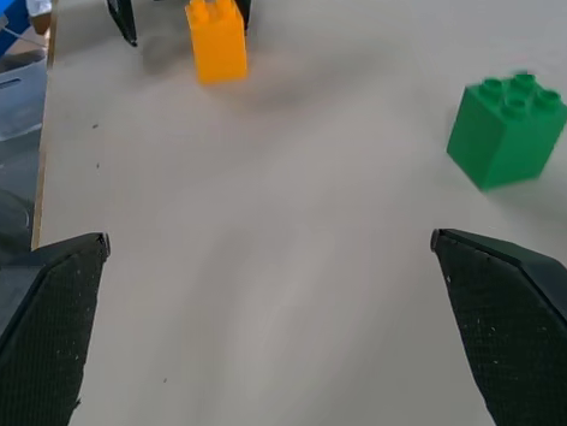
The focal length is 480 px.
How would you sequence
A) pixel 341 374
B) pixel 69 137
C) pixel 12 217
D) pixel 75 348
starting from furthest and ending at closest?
1. pixel 12 217
2. pixel 69 137
3. pixel 341 374
4. pixel 75 348

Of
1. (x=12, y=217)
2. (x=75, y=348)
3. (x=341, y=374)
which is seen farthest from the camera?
(x=12, y=217)

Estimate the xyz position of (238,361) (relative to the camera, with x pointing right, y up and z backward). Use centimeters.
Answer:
(-1.7, -5.4, -17.2)

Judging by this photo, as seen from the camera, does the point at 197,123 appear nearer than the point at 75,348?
No

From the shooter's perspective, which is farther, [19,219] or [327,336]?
[19,219]

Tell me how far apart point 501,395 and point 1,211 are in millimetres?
441

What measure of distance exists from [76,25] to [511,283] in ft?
1.247

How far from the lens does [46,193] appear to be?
0.232 meters

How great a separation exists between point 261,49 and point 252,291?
0.655 ft

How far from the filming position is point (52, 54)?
331 millimetres

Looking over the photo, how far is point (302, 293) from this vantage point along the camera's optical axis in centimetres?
18.9

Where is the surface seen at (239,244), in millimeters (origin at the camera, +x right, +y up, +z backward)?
(-19, -14, -207)

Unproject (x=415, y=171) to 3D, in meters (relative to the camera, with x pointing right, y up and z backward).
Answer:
(0.064, 0.020, -0.235)

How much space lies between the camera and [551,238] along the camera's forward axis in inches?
7.97

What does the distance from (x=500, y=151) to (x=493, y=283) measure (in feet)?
0.464

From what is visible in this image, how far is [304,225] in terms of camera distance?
21.3cm

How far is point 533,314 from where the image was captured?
72mm

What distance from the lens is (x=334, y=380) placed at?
164mm

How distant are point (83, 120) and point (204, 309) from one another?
0.526 feet

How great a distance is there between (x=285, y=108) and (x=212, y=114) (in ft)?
0.143

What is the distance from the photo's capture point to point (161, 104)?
11.41 inches

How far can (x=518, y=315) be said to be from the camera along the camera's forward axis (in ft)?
0.249

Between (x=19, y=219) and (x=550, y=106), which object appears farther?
(x=19, y=219)
